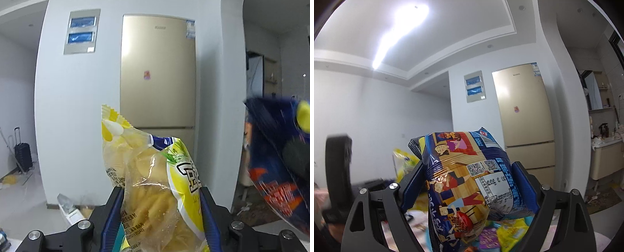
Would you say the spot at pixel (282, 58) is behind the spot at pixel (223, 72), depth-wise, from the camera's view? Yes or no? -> yes
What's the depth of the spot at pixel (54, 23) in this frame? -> ~1.39 m
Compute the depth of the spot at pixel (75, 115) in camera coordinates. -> ~1.57 m
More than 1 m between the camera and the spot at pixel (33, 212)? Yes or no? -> yes
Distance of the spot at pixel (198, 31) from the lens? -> ~1.66 m
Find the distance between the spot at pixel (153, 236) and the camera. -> ~0.09 m
